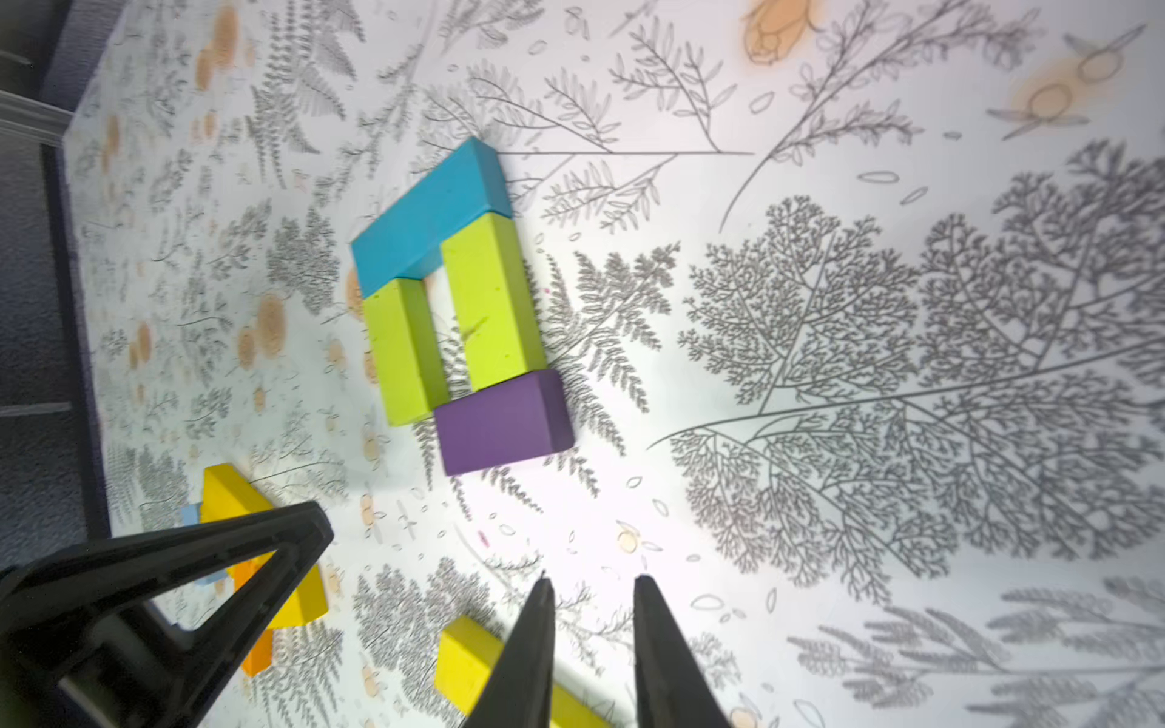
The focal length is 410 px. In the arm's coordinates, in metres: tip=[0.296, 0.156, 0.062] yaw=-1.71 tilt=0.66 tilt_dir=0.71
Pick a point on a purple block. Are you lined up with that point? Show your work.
Purple block: at (503, 426)
Going straight down, the gripper lands at: (668, 518)
Offset right in the image ≈ -0.060 m
Offset up in the image ≈ 0.027 m
Image right, in the arm's axes = (cos(yaw), sin(yaw)) = (cos(-1.71), sin(-1.71)) = (-0.139, -0.990)
Image up, in the arm's axes = (-sin(yaw), cos(yaw)) = (0.990, -0.139)
Move = offset right × image right + offset up × image up = -0.060 × (-0.139, -0.990) + 0.027 × (0.990, -0.139) = (0.035, 0.056) m
Target = tip + move = (0.296, 0.156) + (0.035, 0.056) = (0.331, 0.212) m
Length of the move = √(0.035² + 0.056²) = 0.066 m
Lined up (within 0.02 m)? 0.066 ≥ 0.02, so no
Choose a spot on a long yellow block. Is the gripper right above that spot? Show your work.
Long yellow block: at (483, 251)
Going straight down, the gripper lands at: (668, 518)
Offset right in the image ≈ -0.069 m
Offset up in the image ≈ 0.089 m
Image right, in the arm's axes = (cos(yaw), sin(yaw)) = (cos(-1.71), sin(-1.71)) = (-0.139, -0.990)
Image up, in the arm's axes = (-sin(yaw), cos(yaw)) = (0.990, -0.139)
Move = offset right × image right + offset up × image up = -0.069 × (-0.139, -0.990) + 0.089 × (0.990, -0.139) = (0.098, 0.056) m
Target = tip + move = (0.296, 0.156) + (0.098, 0.056) = (0.394, 0.212) m
Length of the move = √(0.098² + 0.056²) = 0.113 m
Lined up (within 0.02 m)? 0.113 ≥ 0.02, so no
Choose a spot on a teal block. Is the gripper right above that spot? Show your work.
Teal block: at (459, 190)
Going straight down, the gripper lands at: (668, 518)
Offset right in the image ≈ -0.082 m
Offset up in the image ≈ 0.113 m
Image right, in the arm's axes = (cos(yaw), sin(yaw)) = (cos(-1.71), sin(-1.71)) = (-0.139, -0.990)
Image up, in the arm's axes = (-sin(yaw), cos(yaw)) = (0.990, -0.139)
Move = offset right × image right + offset up × image up = -0.082 × (-0.139, -0.990) + 0.113 × (0.990, -0.139) = (0.123, 0.065) m
Target = tip + move = (0.296, 0.156) + (0.123, 0.065) = (0.419, 0.221) m
Length of the move = √(0.123² + 0.065²) = 0.139 m
Lined up (within 0.02 m)? 0.139 ≥ 0.02, so no
